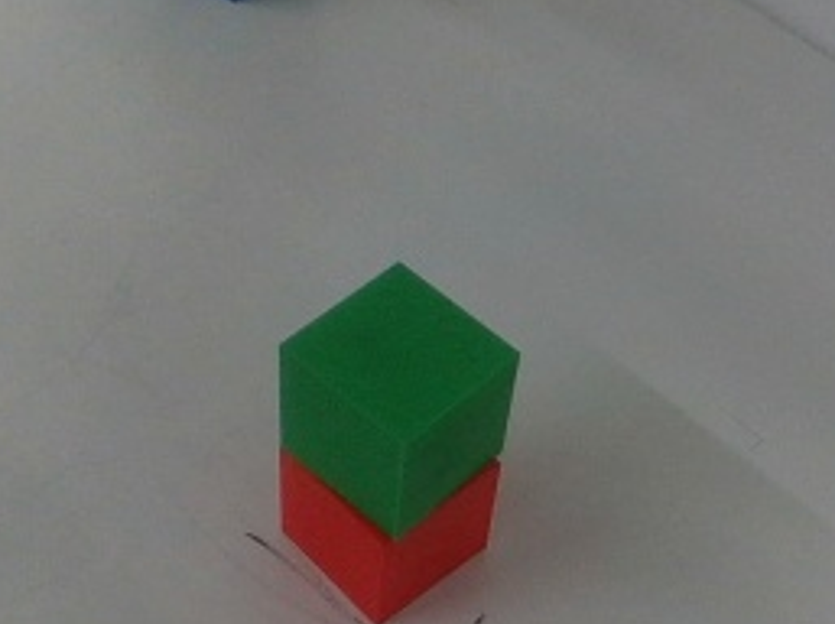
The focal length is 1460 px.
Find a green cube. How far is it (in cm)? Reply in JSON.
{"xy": [398, 372], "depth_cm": 42.0}
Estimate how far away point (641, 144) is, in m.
0.647
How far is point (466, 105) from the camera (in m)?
0.650
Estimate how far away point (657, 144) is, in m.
0.648
